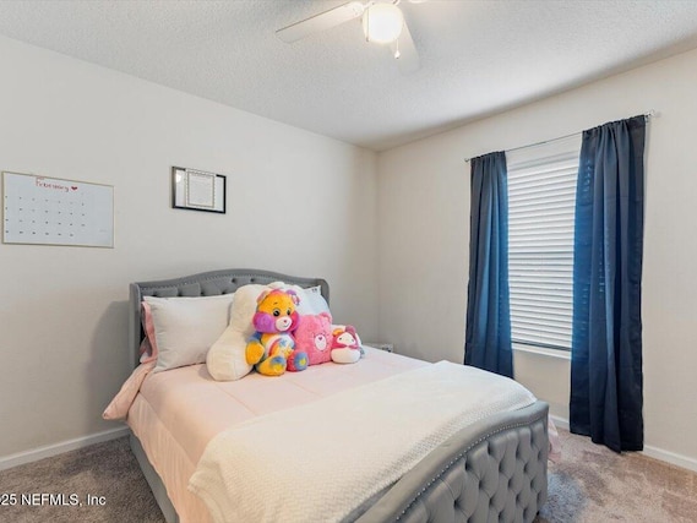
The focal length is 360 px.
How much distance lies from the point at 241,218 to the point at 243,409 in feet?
6.33

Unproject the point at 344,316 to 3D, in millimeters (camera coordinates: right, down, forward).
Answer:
(-34, 583, 3840)

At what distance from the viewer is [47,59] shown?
231 centimetres

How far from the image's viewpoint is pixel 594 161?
2.42 metres

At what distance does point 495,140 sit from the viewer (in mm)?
3074

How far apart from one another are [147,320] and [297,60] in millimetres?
1870

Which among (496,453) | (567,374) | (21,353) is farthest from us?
(567,374)

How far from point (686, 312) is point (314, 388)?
226cm

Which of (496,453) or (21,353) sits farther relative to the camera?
(21,353)

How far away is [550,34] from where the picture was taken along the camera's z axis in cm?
198

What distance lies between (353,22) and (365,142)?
75.8 inches

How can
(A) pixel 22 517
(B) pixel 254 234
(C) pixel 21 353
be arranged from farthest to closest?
(B) pixel 254 234 → (C) pixel 21 353 → (A) pixel 22 517

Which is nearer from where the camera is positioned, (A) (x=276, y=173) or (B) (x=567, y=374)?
(B) (x=567, y=374)

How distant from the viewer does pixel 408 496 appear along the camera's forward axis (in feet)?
3.34

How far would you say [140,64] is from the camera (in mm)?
2432

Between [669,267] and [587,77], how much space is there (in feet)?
4.49

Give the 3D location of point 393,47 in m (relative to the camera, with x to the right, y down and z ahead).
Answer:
(0.26, -1.23, 2.07)

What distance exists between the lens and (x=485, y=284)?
3.00 metres

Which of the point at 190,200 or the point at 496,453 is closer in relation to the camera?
the point at 496,453

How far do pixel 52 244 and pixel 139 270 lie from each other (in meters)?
0.50

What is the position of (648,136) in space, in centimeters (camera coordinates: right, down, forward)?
(193, -80, 225)

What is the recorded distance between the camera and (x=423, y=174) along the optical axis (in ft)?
12.0

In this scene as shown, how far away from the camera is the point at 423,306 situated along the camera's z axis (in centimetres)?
367
